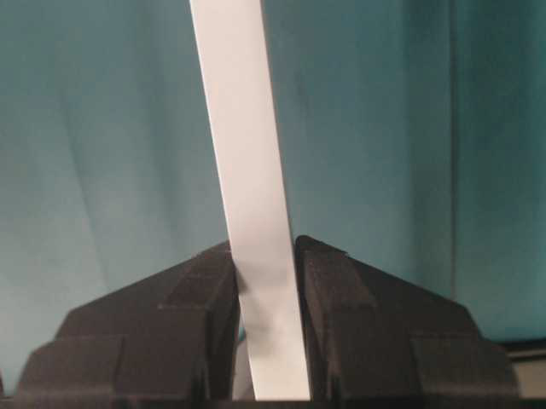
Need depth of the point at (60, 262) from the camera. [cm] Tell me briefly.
Estimated at 52.3 centimeters.
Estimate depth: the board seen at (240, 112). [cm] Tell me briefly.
It's about 12.1 centimeters away.
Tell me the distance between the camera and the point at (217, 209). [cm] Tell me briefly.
Roughly 50.3 centimeters from the viewpoint.
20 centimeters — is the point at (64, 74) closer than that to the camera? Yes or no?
no
